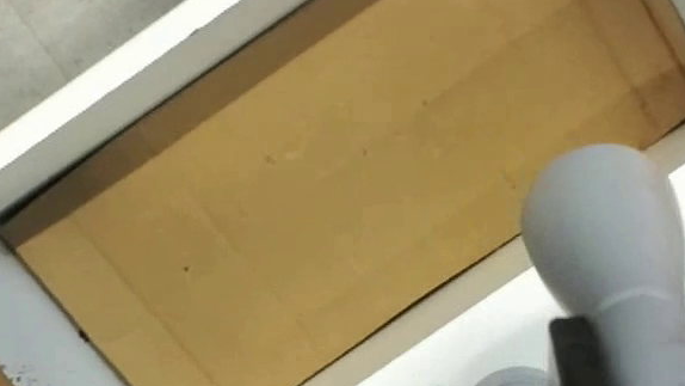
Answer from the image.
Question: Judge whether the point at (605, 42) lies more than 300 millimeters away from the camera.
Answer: yes

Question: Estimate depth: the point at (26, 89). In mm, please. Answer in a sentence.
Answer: The photo places the point at (26, 89) at a depth of 1013 millimeters.

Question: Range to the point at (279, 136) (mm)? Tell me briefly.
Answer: The point at (279, 136) sits 446 millimeters from the camera.

